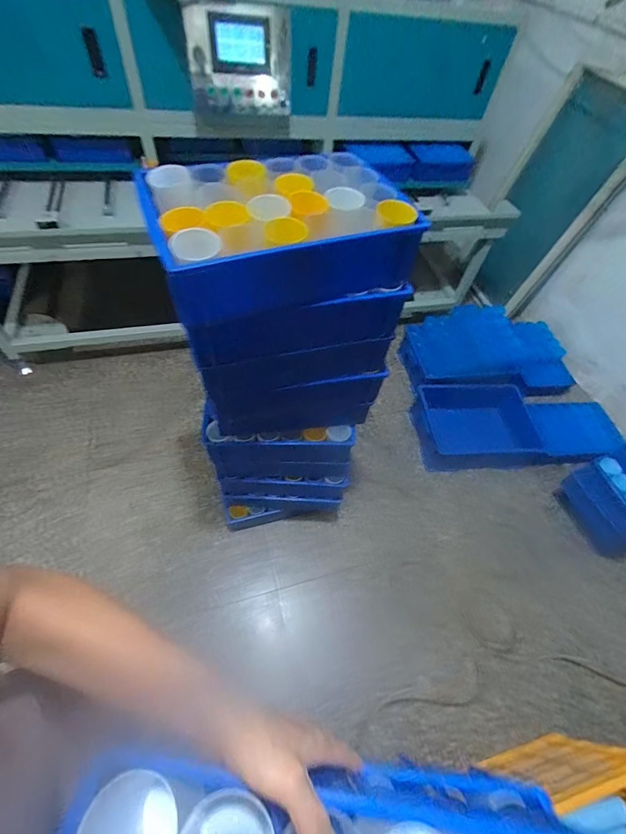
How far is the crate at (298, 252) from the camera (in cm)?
60.1
